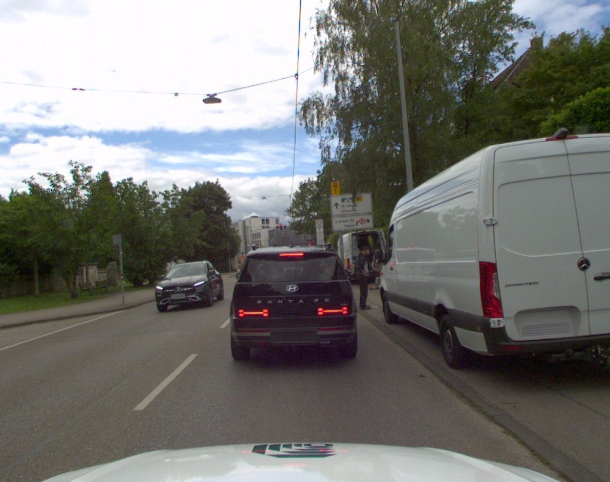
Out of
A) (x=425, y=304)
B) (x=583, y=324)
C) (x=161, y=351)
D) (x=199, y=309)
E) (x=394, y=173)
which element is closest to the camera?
(x=583, y=324)

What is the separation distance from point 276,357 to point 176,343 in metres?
2.95

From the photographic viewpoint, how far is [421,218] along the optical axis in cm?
761

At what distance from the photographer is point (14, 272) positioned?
2915 cm

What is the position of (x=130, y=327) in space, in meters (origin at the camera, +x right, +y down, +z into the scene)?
(-4.38, 2.14, 12.19)

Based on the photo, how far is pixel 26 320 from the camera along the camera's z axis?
15.9 metres

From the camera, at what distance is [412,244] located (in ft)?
26.8

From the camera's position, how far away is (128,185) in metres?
32.2

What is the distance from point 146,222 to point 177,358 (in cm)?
2753

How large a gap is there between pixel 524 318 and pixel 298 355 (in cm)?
322

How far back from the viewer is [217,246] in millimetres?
60381

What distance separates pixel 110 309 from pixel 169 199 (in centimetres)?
1917

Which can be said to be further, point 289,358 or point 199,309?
point 199,309

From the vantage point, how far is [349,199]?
79.6ft

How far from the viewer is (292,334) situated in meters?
6.81

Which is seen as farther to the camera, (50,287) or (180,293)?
(50,287)

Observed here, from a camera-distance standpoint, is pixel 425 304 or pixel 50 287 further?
pixel 50 287

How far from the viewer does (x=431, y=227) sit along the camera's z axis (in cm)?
704

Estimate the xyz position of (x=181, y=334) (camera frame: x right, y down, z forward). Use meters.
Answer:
(-2.56, 1.90, 10.07)

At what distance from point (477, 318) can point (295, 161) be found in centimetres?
1982

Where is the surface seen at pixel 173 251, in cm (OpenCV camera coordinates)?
(-962, 75, 3572)

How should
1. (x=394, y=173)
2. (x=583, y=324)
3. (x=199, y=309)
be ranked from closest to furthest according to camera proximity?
1. (x=583, y=324)
2. (x=199, y=309)
3. (x=394, y=173)

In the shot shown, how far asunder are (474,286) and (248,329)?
10.0 ft
